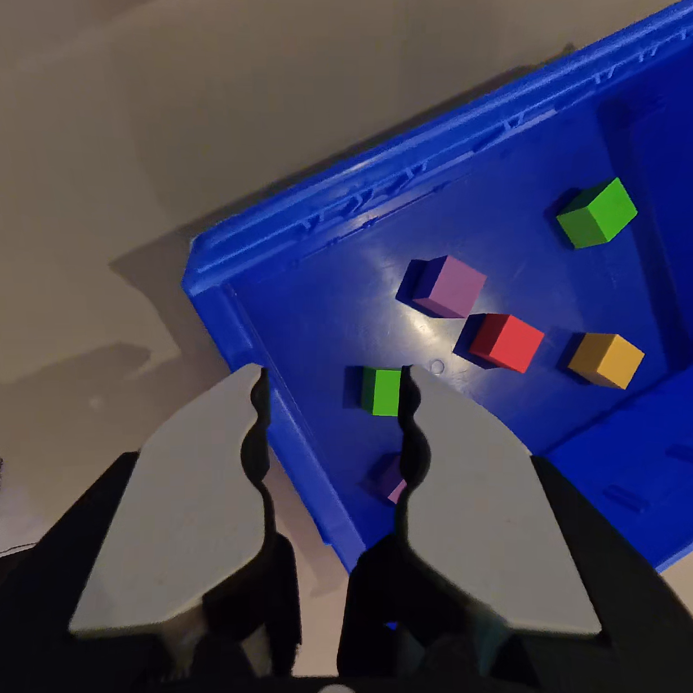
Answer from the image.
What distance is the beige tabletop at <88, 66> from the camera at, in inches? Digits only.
9.0
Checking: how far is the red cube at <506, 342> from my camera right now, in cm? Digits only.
25.9
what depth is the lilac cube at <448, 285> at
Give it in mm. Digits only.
249
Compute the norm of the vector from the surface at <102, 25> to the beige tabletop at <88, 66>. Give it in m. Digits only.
0.019
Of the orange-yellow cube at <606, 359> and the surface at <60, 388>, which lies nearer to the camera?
surface at <60, 388>
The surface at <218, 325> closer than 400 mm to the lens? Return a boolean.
True
